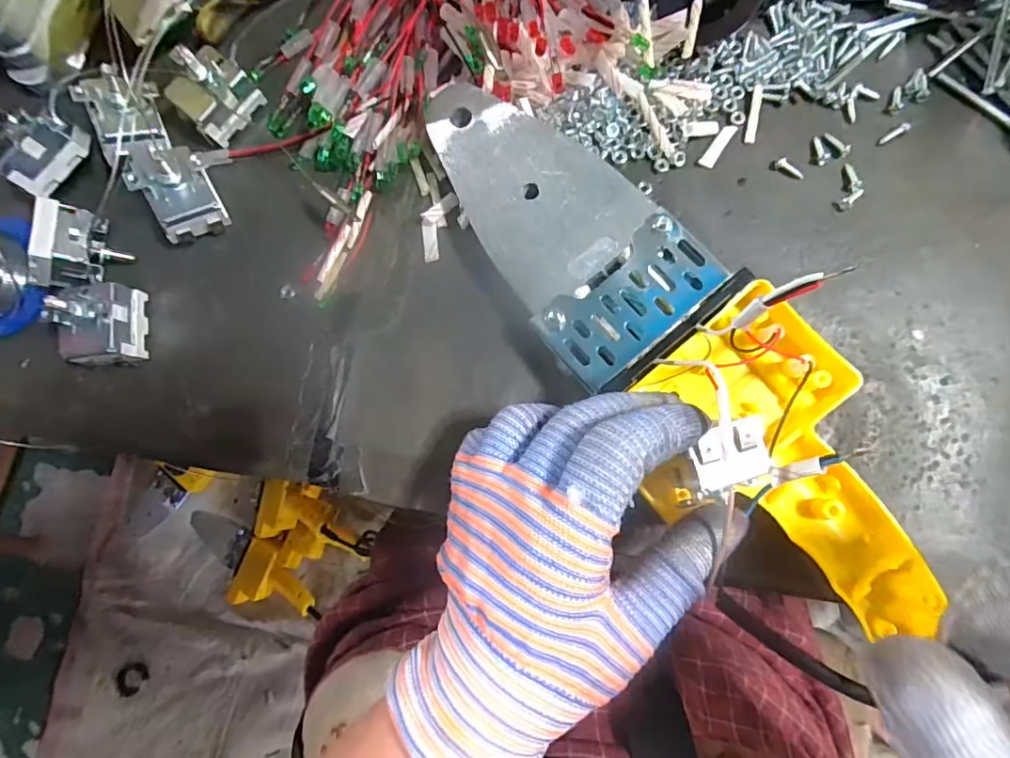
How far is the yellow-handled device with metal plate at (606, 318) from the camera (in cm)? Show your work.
Opposite edges: (432, 144), (939, 585)
Physical span: about 28.9 cm
Apparent span = sqrt((939 - 432)^2 + (585 - 144)^2) = 672 px
Focal length: about 530 px
Distance from the camera = focal length * physical span / apparent span = 530 * 28.9 / 672 = 22.8 cm
